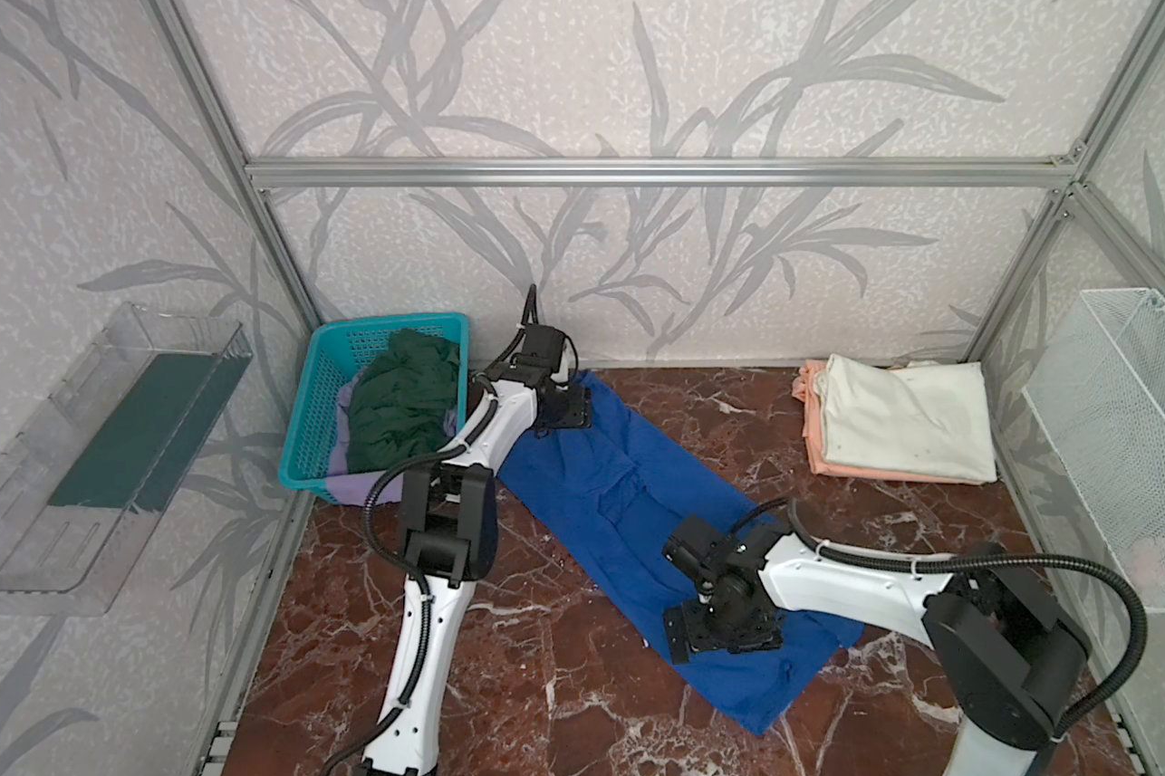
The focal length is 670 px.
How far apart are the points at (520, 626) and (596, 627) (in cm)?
10.5
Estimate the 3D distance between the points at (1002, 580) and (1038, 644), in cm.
7.8
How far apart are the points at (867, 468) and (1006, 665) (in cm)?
59.7
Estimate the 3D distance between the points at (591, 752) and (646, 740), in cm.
6.9
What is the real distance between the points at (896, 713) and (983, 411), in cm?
52.8
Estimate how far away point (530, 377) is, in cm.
87.7
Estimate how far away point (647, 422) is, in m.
1.138
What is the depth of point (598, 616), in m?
0.929
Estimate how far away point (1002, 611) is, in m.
0.534
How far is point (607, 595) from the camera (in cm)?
94.0
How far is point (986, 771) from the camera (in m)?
0.576
